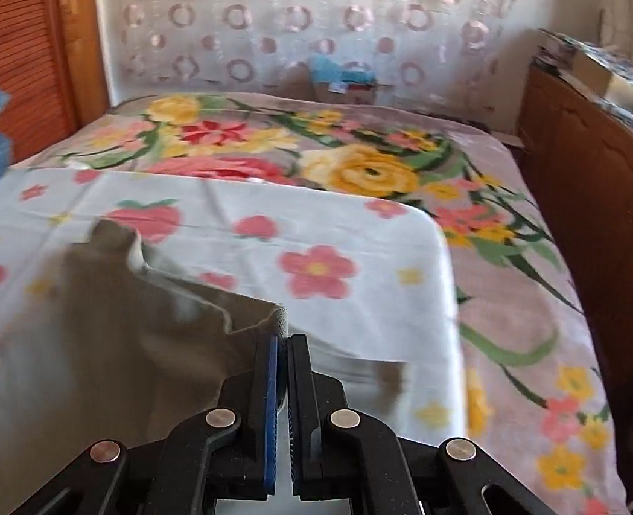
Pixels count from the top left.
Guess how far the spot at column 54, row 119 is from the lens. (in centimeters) Approximately 102.6 cm.
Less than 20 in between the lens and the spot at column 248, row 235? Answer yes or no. Yes
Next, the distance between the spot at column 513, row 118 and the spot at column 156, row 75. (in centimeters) Straight line: 216.9 cm.
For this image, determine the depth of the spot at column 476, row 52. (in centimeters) 170.4 cm, roughly.
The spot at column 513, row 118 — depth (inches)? Roughly 75.0 in from the viewpoint.
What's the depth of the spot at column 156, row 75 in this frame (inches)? 78.6 in from the camera.
